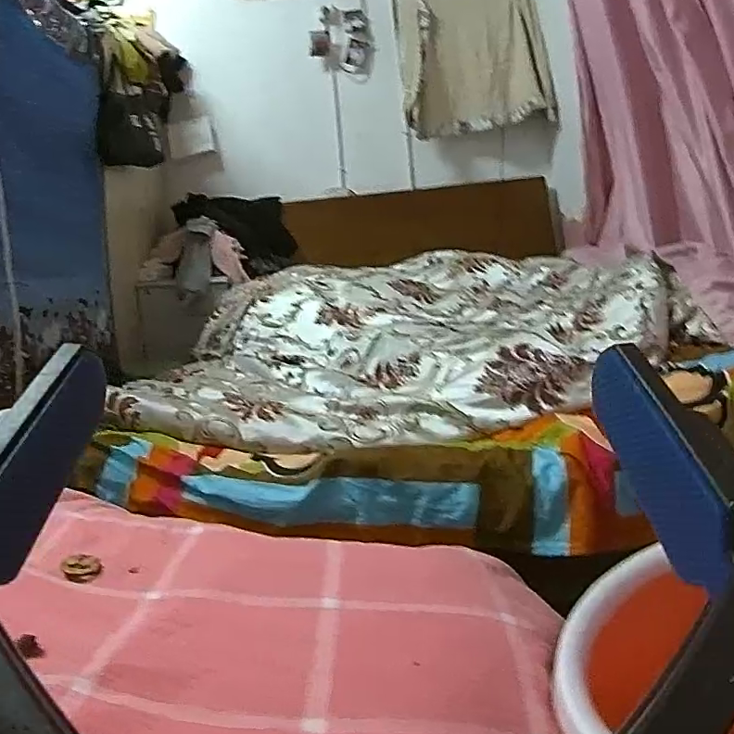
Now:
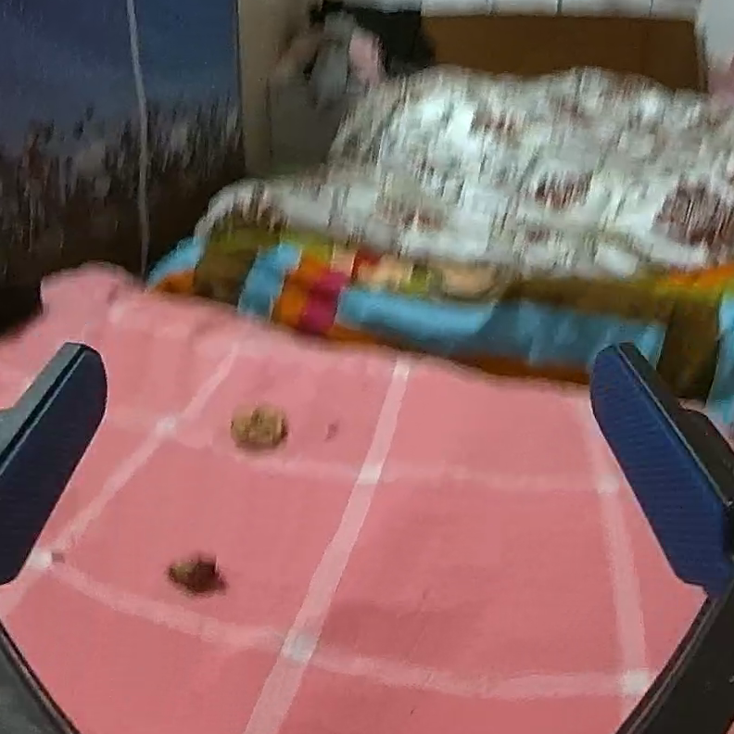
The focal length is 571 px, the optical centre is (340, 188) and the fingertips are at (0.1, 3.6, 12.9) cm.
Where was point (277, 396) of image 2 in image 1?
[98, 547]
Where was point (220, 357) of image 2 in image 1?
[63, 520]
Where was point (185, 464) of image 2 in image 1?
[31, 586]
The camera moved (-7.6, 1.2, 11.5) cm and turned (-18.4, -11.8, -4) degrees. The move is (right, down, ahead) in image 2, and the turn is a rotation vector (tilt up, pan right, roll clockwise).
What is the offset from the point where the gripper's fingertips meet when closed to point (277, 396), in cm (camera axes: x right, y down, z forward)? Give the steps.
Match in image 1: (98, 547)
Lens distortion: too large to triangulate
Depth ~ 30.5 cm
Right of the camera ~ -3.5 cm
Down from the camera ~ 11.7 cm
From the fingertips = (right, down, depth) - fingertips = (-3.5, 11.7, 30.5) - (0.1, 3.6, 12.9) = (-3.6, 8.1, 17.6) cm
Would the fingertips close on that exact spot? no
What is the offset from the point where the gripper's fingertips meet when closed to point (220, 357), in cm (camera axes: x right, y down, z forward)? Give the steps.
Match in image 1: (63, 520)
Lens distortion: too large to triangulate
Depth ~ 35.1 cm
Right of the camera ~ -7.8 cm
Down from the camera ~ 10.9 cm
From the fingertips = (right, down, depth) - fingertips = (-7.8, 10.9, 35.1) - (0.1, 3.6, 12.9) = (-7.9, 7.3, 22.2) cm
Would the fingertips close on that exact spot? no
